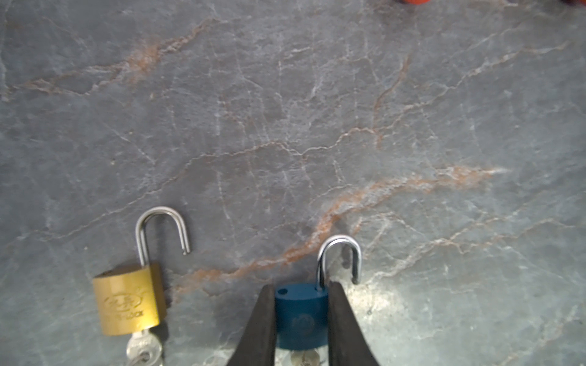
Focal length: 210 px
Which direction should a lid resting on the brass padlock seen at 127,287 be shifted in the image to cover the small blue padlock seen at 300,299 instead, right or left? right
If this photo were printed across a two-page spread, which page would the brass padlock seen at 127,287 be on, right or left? left
